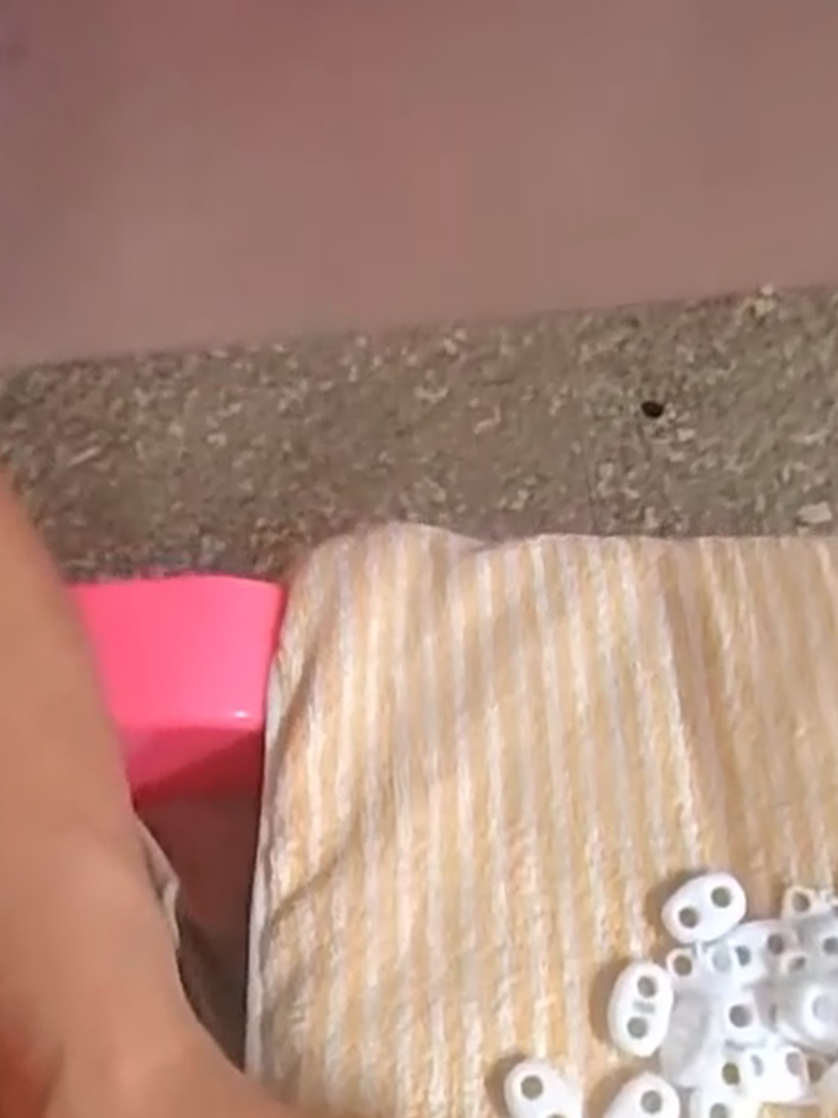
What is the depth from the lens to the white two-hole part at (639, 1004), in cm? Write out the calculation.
Edges: (648, 961), (631, 1057)
True size across the line of sight ≈ 2.5 cm
Size in pixels = √((648 - 631)² + (1057 - 961)²) = 97 px
Focal length ≈ 1180 px
Depth = focal length × true size / size in pixels = 1180 × 2.5 / 97 = 30.4 cm
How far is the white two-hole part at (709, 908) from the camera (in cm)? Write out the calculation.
Edges: (661, 909), (747, 909)
True size across the line of sight ≈ 2.3 cm
Size in pixels = 747 - 661 = 86 px
Depth = focal length × true size / size in pixels = 1180 × 2.3 / 86 = 31.6 cm
